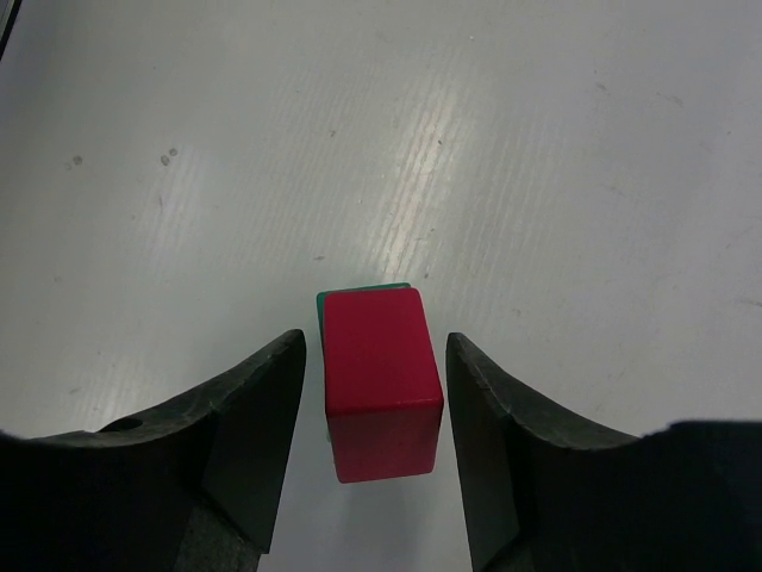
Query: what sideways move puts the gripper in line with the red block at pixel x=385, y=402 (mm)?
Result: right 4 mm
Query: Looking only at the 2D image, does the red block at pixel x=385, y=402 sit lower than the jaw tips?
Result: yes
